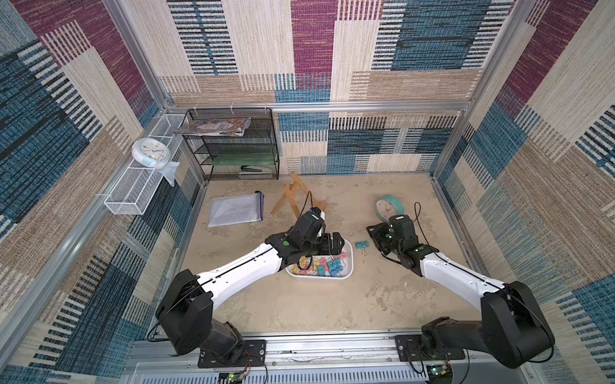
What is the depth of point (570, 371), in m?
0.638
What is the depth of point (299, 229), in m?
0.629
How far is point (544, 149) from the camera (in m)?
0.683
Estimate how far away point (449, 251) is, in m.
0.975
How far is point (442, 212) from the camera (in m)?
1.094
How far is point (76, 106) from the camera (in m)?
0.592
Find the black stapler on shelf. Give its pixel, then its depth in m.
(246, 168), 1.128 m
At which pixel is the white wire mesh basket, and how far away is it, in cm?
(132, 194), 71.4 cm
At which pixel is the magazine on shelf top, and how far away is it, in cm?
(206, 126), 88.4 cm
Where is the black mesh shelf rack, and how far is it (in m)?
(253, 155), 1.122 m
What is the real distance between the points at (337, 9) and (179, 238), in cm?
103.1
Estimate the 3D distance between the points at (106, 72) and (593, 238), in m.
1.323
